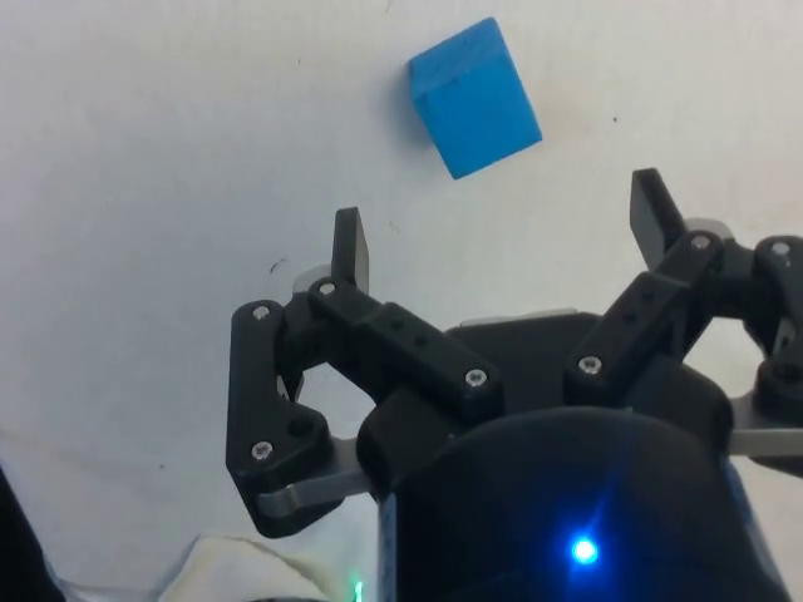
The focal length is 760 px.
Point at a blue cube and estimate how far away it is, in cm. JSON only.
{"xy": [473, 97], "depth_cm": 35.9}
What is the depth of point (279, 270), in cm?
48.3
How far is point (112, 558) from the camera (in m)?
0.667
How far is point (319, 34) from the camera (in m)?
0.394
